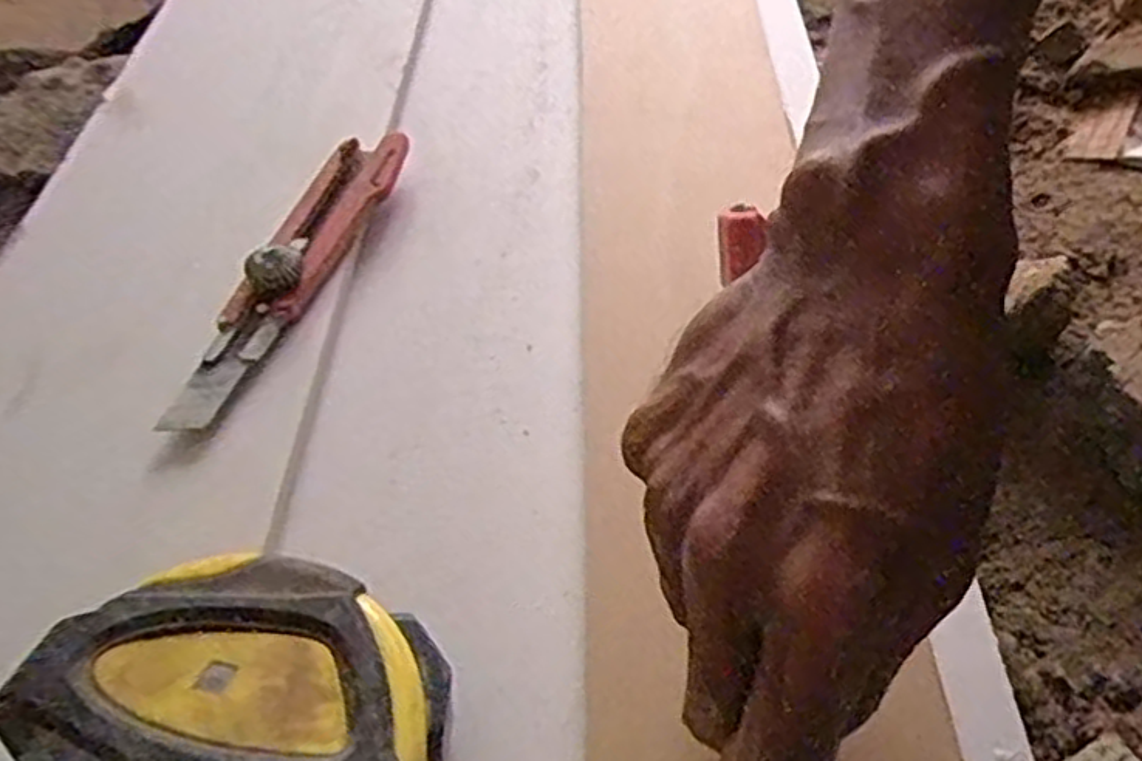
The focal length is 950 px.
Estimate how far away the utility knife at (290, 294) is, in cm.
40.0
